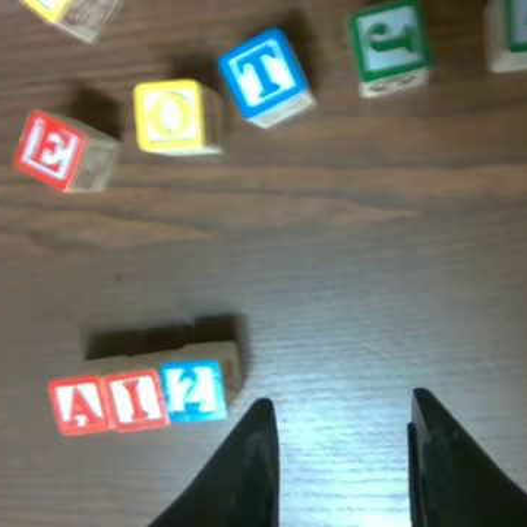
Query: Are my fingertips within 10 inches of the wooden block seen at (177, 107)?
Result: yes
